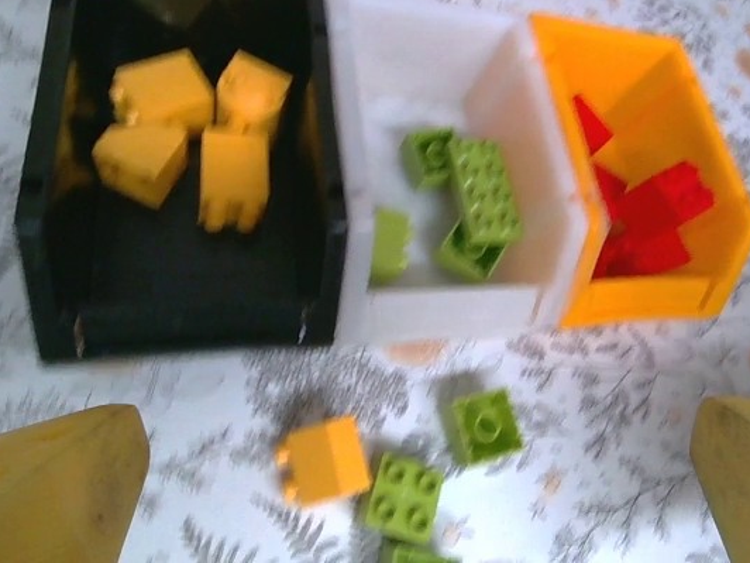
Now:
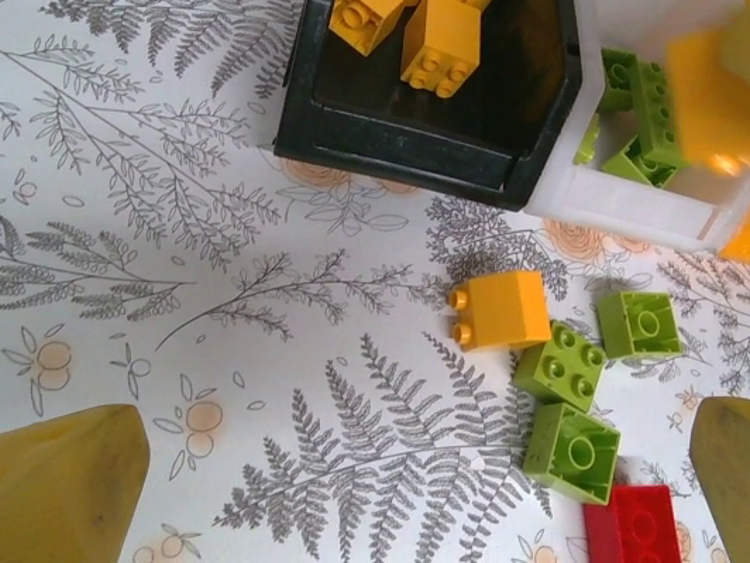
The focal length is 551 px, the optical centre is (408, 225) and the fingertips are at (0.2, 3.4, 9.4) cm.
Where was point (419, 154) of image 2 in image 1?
[202, 328]
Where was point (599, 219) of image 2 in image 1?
[418, 335]
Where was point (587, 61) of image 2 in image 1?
[353, 200]
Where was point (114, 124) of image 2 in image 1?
out of view
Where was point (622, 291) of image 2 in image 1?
[464, 390]
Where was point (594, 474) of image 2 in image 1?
out of view
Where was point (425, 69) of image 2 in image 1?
[214, 216]
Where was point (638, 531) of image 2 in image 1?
out of view
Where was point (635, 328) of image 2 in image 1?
[472, 436]
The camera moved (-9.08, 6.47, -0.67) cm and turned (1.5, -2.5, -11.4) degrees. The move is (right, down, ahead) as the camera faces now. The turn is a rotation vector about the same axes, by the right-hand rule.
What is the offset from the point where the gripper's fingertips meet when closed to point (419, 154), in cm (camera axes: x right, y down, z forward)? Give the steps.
Same point in image 1: (202, 328)
Lens distortion: small
Corrected for the turn = (202, 328) rotated by (-1.5, 2.5, 11.4) degrees = (211, 301)
Parallax in x = 211 - 419 = -208 px
Pixels from centre = 211 - 408 = -197 px
Depth = (focal length * move right - pixels from centre * move ahead) / parallax = (551 * (-9.08) - (-197) * (-0.67)) / (-208) = (-5003.08 - 131.99) / (-208) = -5135.07 / (-208) = 24.7 cm
Right of the camera = (x - centre x) * depth / focal length = (419 - 408) * 24.7 / 551 = 0.5 cm
Down from the camera = (y - centre y) * depth / focal length = (154 - 225) * 24.7 / 551 = -3.2 cm
Offset = (right, down, depth) - fingertips = (0.5, -3.2, 24.7) - (0.2, 3.4, 9.4) = (0.3, -6.6, 15.3) cm
If I closed now, would that point be between the fingertips? no
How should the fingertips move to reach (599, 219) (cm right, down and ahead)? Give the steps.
Same point in image 1: (418, 335)
Lens distortion: small
Corrected for the turn = (418, 335) rotated by (-1.5, 2.5, 11.4) degrees = (419, 352)
Parallax in x = 419 - 599 = -180 px
Pixels from centre = 419 - 408 = 11 px
Depth = (focal length * move right - pixels from centre * move ahead) / parallax = (551 * (-9.08) - 11 * (-0.67)) / (-180) = (-5003.08 - (-7.37)) / (-180) = -4995.71 / (-180) = 27.8 cm
Right of the camera = (x - centre x) * depth / focal length = (599 - 408) * 27.8 / 551 = 9.6 cm
Down from the camera = (y - centre y) * depth / focal length = (219 - 225) * 27.8 / 551 = -0.3 cm
Offset = (right, down, depth) - fingertips = (9.6, -0.3, 27.8) - (0.2, 3.4, 9.4) = (9.4, -3.7, 18.4) cm
If I closed now, would that point be between the fingertips? no
